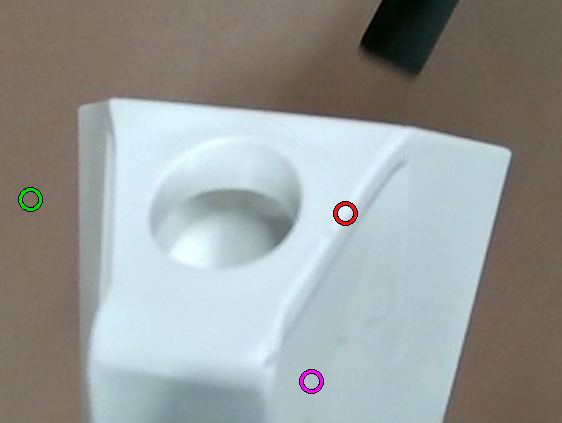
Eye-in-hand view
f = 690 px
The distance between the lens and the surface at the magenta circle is 10.7 cm.
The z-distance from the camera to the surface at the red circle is 10.3 cm.
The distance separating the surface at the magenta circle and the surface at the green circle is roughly 48.0 cm.
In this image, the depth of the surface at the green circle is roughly 54.2 cm.
